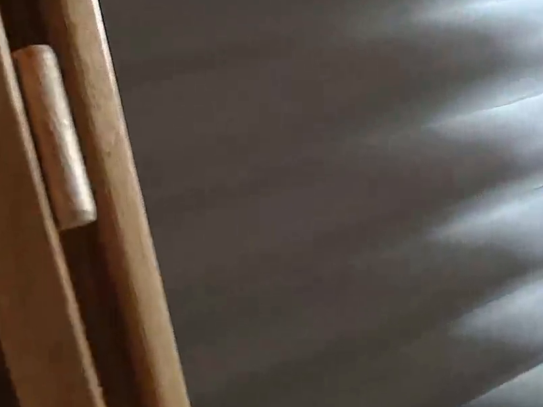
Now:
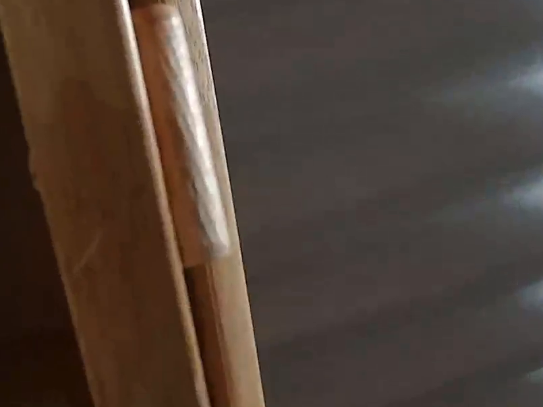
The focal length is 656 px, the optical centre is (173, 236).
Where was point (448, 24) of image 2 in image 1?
[361, 75]
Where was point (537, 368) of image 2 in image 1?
[474, 396]
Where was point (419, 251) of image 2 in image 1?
[350, 290]
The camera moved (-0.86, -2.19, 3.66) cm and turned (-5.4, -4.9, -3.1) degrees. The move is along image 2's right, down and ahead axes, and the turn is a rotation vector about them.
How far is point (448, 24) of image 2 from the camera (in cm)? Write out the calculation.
Match in image 1: (361, 75)
Lens distortion: too large to triangulate
Depth ~ 113.7 cm
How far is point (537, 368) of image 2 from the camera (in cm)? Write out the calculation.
Match in image 1: (474, 396)
Lens distortion: too large to triangulate
Depth ~ 139.9 cm
